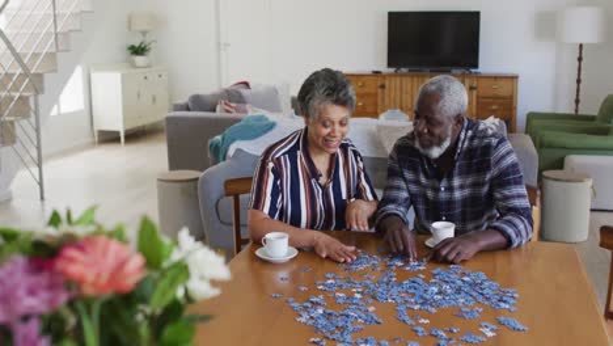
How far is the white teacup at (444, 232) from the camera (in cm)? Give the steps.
Edge pixels: (430, 228), (455, 228)
True size ≈ 7.1 cm
Apparent size = 455 − 430 = 25 px
Focal length ≈ 680 px
Distance from the camera = focal length × true size ÷ apparent size = 680 × 7.1 ÷ 25 = 193.1 cm
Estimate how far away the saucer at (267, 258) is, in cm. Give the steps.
Edge pixels: (254, 254), (298, 253)
True size ≈ 12.0 cm
Apparent size = √((298 − 254)² + (254 − 253)²) = 44 px
Distance from the camera = focal length × true size ÷ apparent size = 680 × 12.0 ÷ 44 = 185.5 cm
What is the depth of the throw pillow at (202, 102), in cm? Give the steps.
Edge pixels: (187, 102), (220, 98)
True size ≈ 28.6 cm
Apparent size = √((220 − 187)² + (102 − 98)²) = 33 px
Distance from the camera = focal length × true size ÷ apparent size = 680 × 28.6 ÷ 33 = 589.3 cm
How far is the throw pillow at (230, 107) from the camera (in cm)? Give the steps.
Edge pixels: (216, 105), (249, 108)
True size ≈ 27.9 cm
Apparent size = √((249 − 216)² + (108 − 105)²) = 33 px
Distance from the camera = focal length × true size ÷ apparent size = 680 × 27.9 ÷ 33 = 574.9 cm
